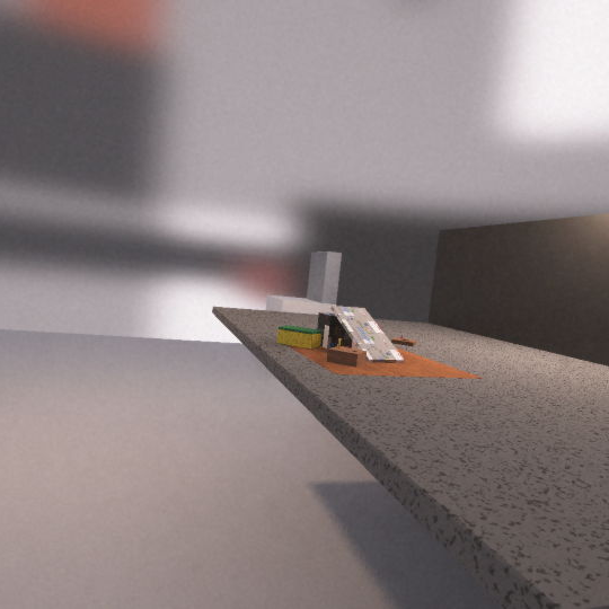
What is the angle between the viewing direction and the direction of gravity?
86°
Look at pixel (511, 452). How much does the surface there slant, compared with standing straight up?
90°
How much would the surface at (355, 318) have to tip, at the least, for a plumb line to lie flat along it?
63°
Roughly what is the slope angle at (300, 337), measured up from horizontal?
89°
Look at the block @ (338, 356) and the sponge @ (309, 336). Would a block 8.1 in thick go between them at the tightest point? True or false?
False
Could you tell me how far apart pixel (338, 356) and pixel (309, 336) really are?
6.1 in
